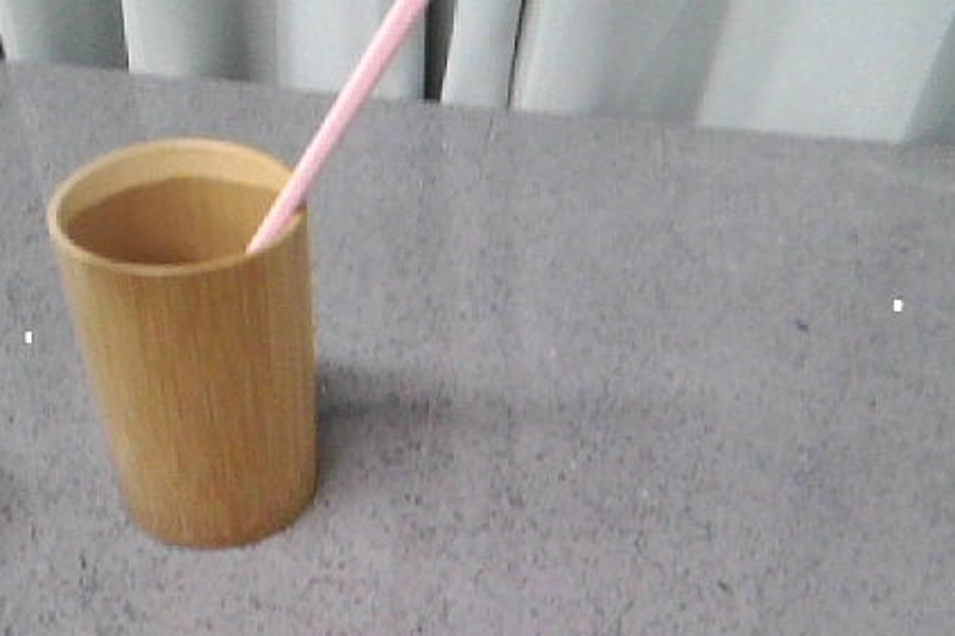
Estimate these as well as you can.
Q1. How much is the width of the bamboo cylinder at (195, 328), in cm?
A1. 7.6 centimeters

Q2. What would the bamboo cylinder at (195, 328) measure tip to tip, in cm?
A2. 14.6 centimeters

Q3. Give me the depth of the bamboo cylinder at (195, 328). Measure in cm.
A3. 34.7 centimeters

